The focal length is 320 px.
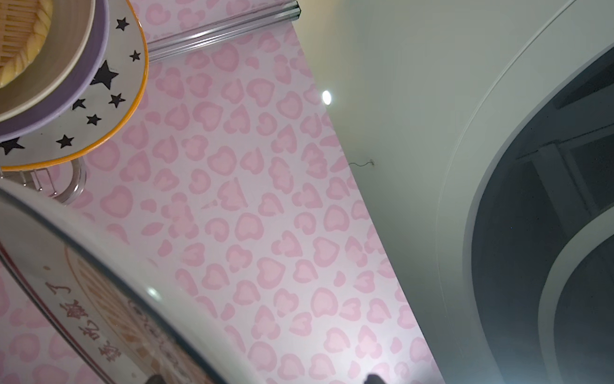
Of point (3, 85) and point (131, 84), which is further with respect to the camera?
point (131, 84)

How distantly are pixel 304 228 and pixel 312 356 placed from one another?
289 millimetres

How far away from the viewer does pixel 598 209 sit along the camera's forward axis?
1985 mm

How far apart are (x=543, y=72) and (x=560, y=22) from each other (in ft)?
0.581

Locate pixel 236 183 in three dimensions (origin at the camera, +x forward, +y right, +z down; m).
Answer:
(0.777, -0.182, -0.019)

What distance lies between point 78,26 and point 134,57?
0.091 m

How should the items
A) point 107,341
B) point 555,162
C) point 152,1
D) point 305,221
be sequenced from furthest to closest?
1. point 555,162
2. point 305,221
3. point 152,1
4. point 107,341

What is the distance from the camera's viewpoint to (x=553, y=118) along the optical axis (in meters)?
1.964

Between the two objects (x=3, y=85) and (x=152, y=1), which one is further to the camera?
(x=152, y=1)

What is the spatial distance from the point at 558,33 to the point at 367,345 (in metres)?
1.407

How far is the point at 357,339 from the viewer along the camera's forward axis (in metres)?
0.791

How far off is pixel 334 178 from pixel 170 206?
16.76 inches

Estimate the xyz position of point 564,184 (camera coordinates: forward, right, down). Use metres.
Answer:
(2.036, 1.437, -0.027)

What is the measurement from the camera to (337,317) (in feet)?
2.588

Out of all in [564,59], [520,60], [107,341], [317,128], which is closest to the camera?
[107,341]

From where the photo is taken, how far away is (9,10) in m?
0.191

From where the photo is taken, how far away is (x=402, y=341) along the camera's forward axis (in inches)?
32.37

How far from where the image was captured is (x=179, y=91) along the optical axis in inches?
30.40

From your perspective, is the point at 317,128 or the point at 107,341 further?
the point at 317,128

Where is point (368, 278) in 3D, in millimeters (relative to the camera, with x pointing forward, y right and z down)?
(835, 150, 211)

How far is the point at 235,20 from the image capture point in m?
0.813

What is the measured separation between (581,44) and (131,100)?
1.686m

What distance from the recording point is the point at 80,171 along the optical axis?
31.4 centimetres
